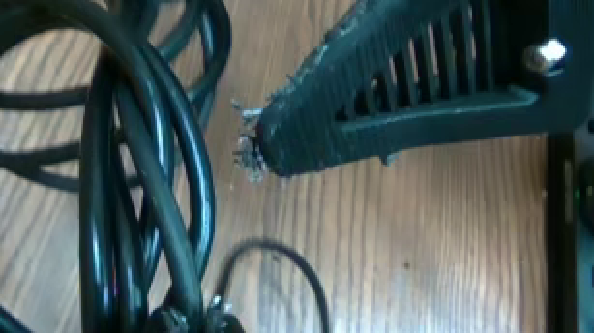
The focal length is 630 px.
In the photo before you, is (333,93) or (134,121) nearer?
(134,121)

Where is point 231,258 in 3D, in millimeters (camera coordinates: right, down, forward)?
(-38, 51, 357)

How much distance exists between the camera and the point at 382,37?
12.3 centimetres

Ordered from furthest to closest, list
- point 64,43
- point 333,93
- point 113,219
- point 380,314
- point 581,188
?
point 581,188
point 380,314
point 64,43
point 333,93
point 113,219

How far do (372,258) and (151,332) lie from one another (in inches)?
12.70

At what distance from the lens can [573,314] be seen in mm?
421

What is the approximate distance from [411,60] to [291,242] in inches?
9.94

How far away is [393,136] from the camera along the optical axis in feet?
0.456

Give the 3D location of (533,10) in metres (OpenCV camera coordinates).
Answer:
(0.047, -0.032, 0.133)

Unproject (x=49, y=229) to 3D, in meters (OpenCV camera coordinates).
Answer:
(-0.129, 0.033, 0.317)

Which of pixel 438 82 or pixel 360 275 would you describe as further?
pixel 360 275

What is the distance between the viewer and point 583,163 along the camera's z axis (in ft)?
1.520

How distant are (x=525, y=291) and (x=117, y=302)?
392 millimetres

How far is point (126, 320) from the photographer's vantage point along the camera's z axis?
0.304 ft

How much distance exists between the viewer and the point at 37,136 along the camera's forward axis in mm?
328

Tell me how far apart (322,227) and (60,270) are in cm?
15.5

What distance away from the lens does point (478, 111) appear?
0.467 ft

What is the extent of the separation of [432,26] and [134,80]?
0.204ft

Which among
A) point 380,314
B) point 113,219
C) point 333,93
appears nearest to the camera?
point 113,219

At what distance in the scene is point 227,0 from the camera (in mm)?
407

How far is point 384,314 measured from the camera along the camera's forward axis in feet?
1.278

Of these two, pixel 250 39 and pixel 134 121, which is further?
pixel 250 39

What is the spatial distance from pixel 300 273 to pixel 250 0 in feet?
0.590
